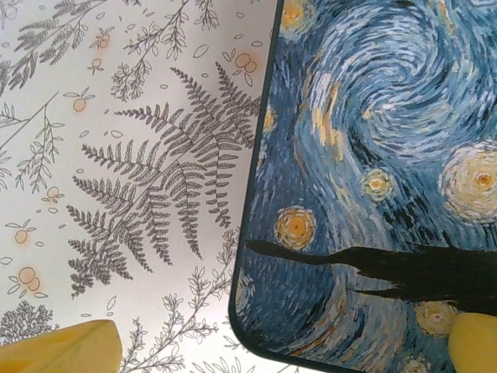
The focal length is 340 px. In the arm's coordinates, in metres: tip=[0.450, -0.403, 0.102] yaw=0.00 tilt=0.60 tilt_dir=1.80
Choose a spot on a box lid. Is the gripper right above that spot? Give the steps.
Box lid: pixel (408, 175)
Where the gripper would land: (292, 324)
Gap right in the image: about 0.036 m
Gap up in the image: about 0.044 m
Image right, in the arm's axes = (cos(yaw), sin(yaw)) = (cos(0.00), sin(0.00)) = (1.000, 0.000)
Image up, in the arm's axes = (-sin(yaw), cos(yaw)) = (0.000, 1.000)
Move = gap right * image right + gap up * image up = 0.036 * (1.000, 0.000) + 0.044 * (0.000, 1.000) = (0.036, 0.044) m
New position = tip + move = (0.450, -0.403) + (0.036, 0.044) = (0.486, -0.359) m
Length of the move = sqrt(0.036^2 + 0.044^2) = 0.057 m
Lined up (within 0.02 m)? 0.057 >= 0.02, so no
